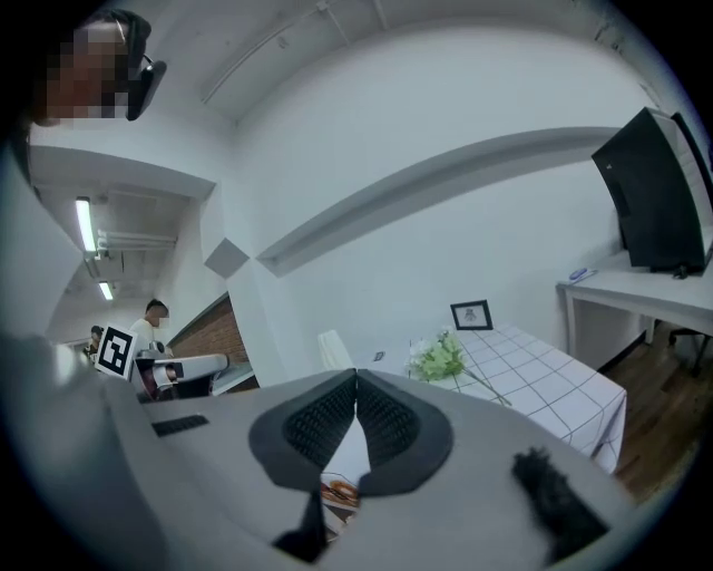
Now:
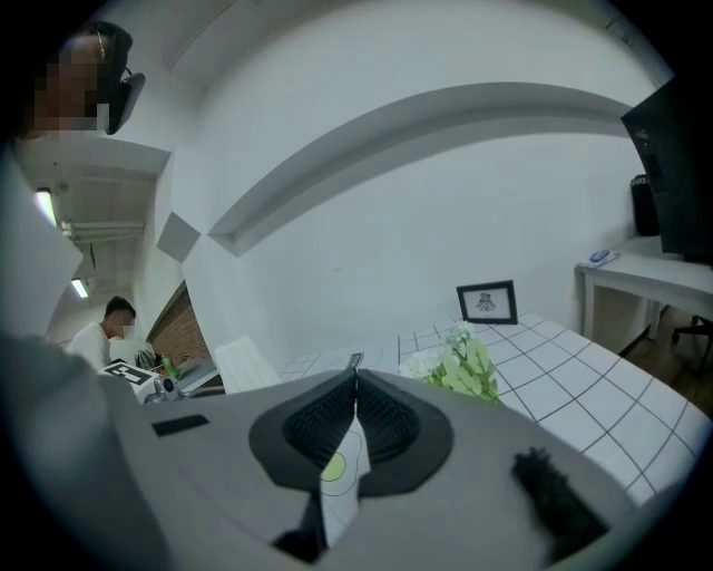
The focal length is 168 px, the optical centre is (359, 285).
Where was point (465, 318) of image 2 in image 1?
[457, 327]
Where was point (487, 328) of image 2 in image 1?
[471, 333]
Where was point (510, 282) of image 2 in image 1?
[485, 300]
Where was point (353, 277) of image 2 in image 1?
[376, 296]
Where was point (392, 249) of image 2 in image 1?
[405, 276]
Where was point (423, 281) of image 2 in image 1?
[428, 300]
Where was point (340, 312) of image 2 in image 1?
[365, 323]
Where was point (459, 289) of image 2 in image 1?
[452, 306]
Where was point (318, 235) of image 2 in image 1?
[349, 265]
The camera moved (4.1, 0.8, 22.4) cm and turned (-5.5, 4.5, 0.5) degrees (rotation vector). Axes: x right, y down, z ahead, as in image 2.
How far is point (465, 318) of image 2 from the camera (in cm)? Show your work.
Same point in image 1: (457, 327)
Lens distortion: too large to triangulate
Depth ≈ 44.3 cm
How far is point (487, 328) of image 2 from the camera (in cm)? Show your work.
Same point in image 1: (471, 333)
Lens distortion: too large to triangulate
Depth ≈ 36.9 cm
